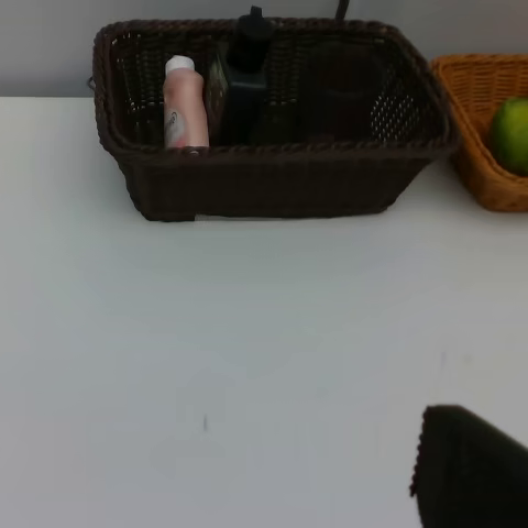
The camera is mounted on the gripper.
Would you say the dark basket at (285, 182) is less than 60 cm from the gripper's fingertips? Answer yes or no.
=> yes
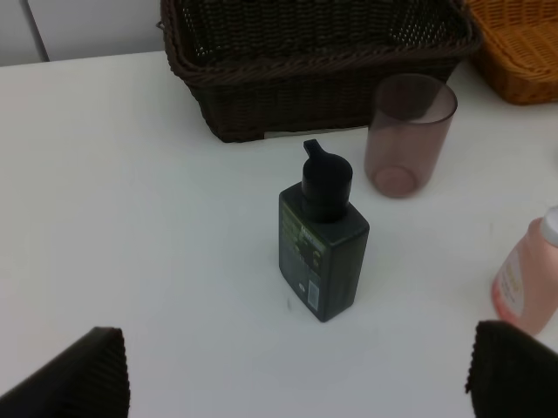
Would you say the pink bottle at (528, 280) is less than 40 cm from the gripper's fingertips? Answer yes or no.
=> yes
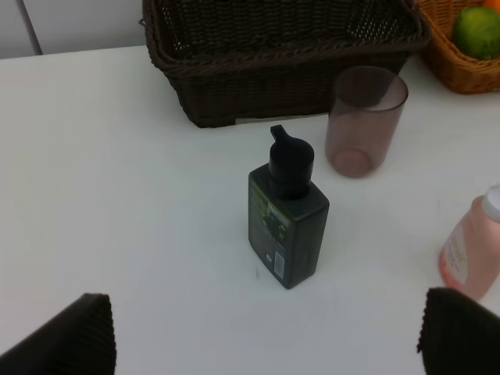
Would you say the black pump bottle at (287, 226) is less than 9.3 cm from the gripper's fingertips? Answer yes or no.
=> no
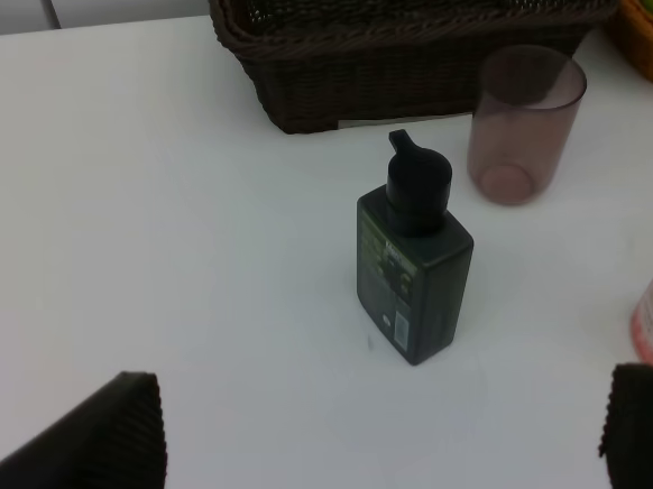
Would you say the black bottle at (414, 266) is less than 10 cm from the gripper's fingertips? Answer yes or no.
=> no
